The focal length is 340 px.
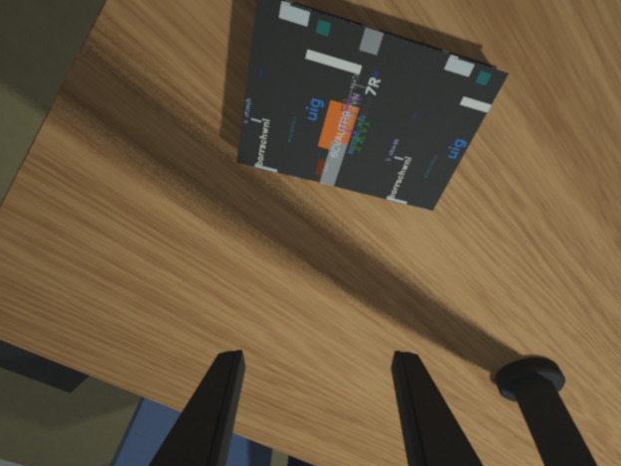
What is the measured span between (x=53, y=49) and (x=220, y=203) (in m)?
1.166

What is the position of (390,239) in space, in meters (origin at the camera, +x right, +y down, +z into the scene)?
(0.085, 0.007, 0.352)

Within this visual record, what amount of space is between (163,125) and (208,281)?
0.615 feet

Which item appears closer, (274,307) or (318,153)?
(318,153)

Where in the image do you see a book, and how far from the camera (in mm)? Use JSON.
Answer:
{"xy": [358, 104], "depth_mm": 247}

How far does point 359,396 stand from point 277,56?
51.4 centimetres

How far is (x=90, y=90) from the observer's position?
0.276m

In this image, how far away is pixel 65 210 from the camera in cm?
35.2

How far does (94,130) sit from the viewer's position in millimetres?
297

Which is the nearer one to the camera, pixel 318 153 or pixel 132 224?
pixel 318 153

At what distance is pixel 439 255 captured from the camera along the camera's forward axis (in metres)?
0.361

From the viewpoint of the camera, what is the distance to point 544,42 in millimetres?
232

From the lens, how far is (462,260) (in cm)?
36.4

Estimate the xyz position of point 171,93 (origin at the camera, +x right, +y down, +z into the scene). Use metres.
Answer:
(-0.111, -0.112, 0.273)

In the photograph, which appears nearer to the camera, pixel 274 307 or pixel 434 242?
pixel 434 242

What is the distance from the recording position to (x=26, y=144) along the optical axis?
1288mm

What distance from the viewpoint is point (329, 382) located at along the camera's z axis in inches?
20.82

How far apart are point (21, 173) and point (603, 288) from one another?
0.624 m
